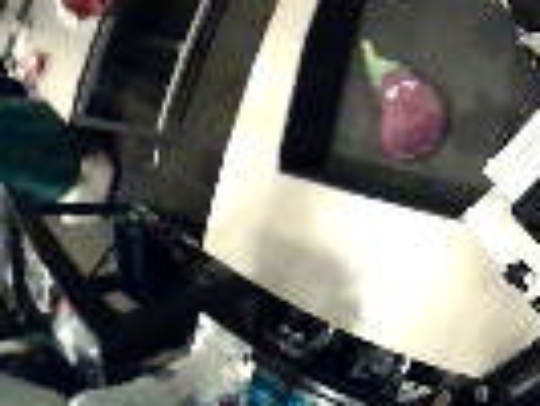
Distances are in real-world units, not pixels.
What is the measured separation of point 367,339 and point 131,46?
7.599 ft

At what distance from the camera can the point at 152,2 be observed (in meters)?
1.92

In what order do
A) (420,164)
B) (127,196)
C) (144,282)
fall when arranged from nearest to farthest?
(420,164), (144,282), (127,196)

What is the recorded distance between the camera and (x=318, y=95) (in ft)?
1.48

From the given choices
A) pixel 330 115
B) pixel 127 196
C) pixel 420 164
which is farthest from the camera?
pixel 127 196

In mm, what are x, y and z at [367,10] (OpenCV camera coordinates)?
(157, -339, 451)

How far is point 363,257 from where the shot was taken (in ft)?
1.69

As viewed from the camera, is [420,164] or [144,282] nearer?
[420,164]

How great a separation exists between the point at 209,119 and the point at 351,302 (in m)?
1.31

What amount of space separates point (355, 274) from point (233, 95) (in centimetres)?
122.9

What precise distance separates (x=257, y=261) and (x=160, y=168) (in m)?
1.39

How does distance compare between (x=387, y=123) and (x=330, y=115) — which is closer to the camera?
(x=387, y=123)

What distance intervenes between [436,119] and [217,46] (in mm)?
1515

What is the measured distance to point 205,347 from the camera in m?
0.64

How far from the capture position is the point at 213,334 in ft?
2.10

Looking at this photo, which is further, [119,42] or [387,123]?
[119,42]

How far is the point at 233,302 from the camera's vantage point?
96.6 cm

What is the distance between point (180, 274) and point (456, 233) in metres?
1.31

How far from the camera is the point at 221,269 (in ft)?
4.37

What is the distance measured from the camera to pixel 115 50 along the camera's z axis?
214.7 cm

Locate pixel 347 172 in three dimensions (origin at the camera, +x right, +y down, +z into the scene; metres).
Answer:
(0.126, -0.048, 0.503)

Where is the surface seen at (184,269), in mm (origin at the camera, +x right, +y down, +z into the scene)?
(-392, 310, 1474)

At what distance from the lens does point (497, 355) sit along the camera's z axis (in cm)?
40.2
